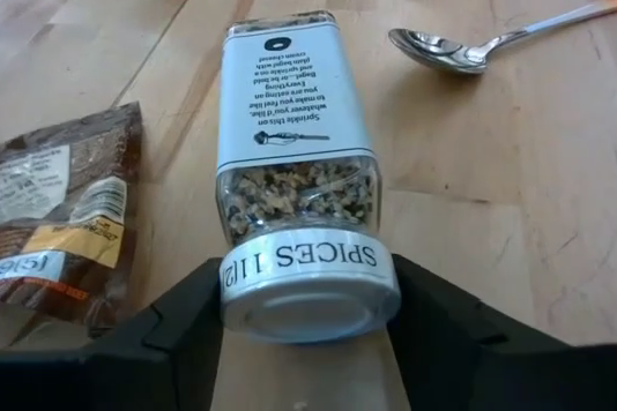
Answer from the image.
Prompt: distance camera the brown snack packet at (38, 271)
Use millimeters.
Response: about 91 mm

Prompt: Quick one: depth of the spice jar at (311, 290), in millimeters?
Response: about 78 mm

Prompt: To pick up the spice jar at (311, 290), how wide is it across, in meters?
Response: about 0.041 m

